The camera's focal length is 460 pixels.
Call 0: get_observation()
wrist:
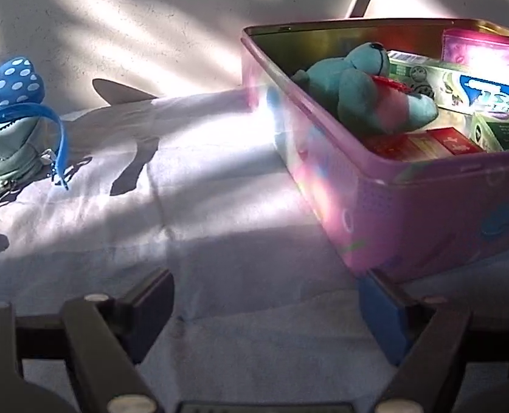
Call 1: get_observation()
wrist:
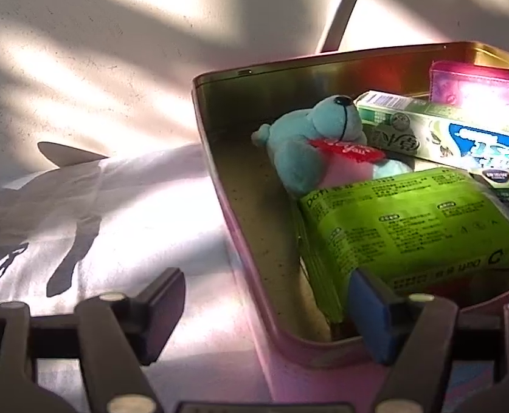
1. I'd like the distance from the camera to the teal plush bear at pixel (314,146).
About 0.276 m.
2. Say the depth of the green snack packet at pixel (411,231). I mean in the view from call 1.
About 0.209 m.
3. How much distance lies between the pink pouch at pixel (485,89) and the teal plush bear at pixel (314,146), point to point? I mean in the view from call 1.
About 0.175 m.
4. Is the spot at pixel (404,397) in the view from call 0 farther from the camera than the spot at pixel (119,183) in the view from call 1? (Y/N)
N.
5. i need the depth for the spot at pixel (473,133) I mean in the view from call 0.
About 0.333 m.
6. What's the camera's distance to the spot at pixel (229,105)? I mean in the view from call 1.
About 0.403 m.
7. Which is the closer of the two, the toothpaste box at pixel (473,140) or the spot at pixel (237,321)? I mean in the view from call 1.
The spot at pixel (237,321).
